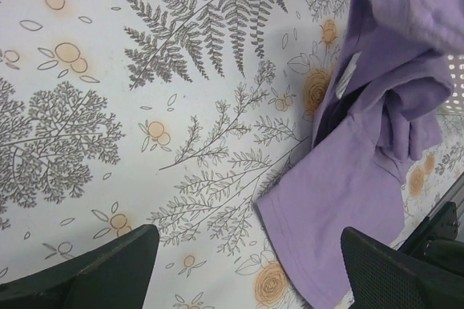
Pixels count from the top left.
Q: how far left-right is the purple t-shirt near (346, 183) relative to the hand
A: 96 millimeters right.
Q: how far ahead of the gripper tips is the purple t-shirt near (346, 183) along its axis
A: 127 millimeters.
